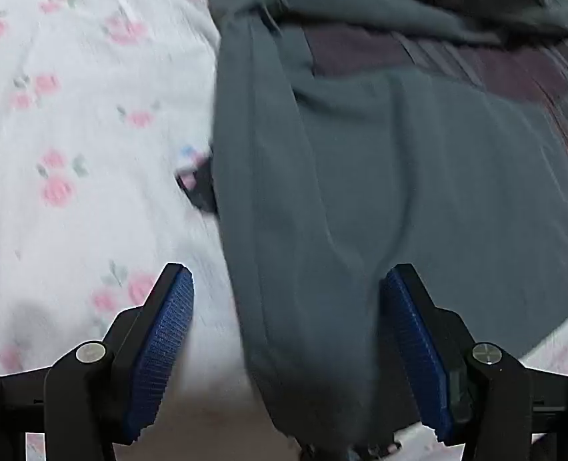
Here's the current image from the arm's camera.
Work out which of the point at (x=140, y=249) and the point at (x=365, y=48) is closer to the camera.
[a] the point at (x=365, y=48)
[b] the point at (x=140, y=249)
[b]
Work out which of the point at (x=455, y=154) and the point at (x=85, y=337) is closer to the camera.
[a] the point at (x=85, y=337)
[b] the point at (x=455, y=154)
[a]
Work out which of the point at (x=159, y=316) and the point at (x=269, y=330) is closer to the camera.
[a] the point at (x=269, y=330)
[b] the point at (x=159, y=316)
[b]
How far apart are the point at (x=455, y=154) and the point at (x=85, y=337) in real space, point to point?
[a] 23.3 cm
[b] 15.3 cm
[b]
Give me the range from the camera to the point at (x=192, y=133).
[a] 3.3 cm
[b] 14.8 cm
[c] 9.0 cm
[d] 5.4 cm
[b]
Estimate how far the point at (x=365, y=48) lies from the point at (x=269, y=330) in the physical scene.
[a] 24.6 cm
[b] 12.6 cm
[b]
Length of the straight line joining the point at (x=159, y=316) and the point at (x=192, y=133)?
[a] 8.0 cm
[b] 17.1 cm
[a]
